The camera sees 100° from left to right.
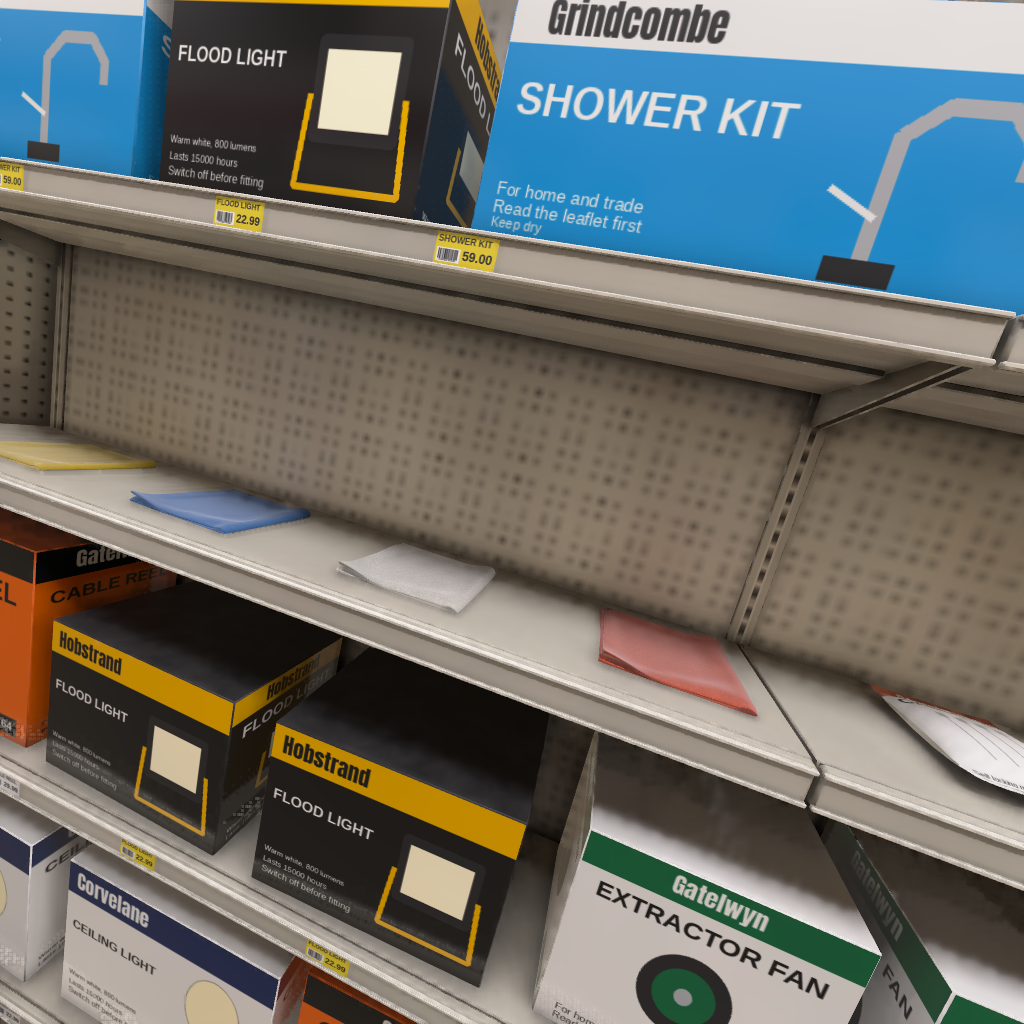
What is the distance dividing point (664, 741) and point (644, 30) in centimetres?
57.3

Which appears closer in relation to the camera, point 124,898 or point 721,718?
point 721,718

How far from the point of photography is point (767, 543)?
554 millimetres

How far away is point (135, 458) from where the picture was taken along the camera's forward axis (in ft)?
2.35

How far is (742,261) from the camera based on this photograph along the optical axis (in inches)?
13.33

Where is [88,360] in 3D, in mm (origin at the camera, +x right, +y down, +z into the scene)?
(-774, -277, 784)

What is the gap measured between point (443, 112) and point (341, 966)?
34.90 inches

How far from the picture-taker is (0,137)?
19.32 inches

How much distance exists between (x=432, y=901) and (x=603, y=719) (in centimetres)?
31.4

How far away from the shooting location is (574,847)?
1.618 ft

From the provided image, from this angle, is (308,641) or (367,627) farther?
(308,641)

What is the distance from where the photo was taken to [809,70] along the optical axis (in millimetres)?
314

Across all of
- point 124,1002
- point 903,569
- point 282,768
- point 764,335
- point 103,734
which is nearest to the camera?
point 764,335

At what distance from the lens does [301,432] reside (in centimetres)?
69.9

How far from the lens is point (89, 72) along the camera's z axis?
1.484ft

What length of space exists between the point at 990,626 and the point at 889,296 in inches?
18.80

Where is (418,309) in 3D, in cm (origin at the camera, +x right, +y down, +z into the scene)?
(-13.0, -28.1, 59.6)

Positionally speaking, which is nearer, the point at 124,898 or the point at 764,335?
the point at 764,335

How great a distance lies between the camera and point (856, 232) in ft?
1.05

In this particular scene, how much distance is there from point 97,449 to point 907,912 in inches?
48.28

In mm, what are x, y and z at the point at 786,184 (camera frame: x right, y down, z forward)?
(209, -249, 326)

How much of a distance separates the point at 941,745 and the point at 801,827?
19.0 centimetres

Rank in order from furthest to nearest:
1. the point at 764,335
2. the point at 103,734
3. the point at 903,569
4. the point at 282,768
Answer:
1. the point at 103,734
2. the point at 903,569
3. the point at 282,768
4. the point at 764,335
